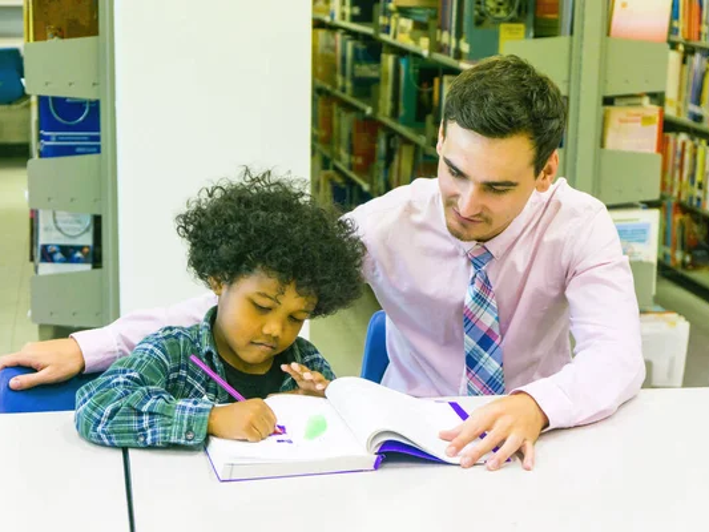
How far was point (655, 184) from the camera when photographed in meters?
3.46

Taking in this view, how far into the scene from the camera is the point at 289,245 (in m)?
1.68

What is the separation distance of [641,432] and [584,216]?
0.44m

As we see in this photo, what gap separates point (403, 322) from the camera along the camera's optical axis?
6.70ft

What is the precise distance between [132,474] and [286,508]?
20 cm

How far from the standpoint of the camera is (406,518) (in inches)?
51.4

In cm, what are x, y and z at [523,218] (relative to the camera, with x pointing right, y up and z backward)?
(28, 8, -194)

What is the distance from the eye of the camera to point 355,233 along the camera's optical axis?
78.2 inches

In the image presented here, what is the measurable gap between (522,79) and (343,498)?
734 millimetres

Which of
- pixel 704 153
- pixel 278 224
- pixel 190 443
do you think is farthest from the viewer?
pixel 704 153

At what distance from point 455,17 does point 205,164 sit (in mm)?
1117

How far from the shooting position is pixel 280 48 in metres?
2.98

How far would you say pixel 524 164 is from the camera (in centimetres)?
172

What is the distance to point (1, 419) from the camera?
157 centimetres

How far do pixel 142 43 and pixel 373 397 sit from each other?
169 cm

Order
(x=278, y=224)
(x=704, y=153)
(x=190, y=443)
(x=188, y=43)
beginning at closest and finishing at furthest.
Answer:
(x=190, y=443), (x=278, y=224), (x=188, y=43), (x=704, y=153)

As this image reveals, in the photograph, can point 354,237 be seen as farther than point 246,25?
No

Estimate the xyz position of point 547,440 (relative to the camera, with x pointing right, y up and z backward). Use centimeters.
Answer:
(26, -23, -156)

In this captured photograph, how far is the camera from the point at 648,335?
12.2 feet

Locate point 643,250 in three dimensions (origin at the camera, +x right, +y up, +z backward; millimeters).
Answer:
(890, 47, -3592)

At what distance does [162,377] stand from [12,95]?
6554 mm

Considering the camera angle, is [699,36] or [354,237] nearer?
[354,237]

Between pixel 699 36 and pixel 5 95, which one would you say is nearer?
pixel 699 36
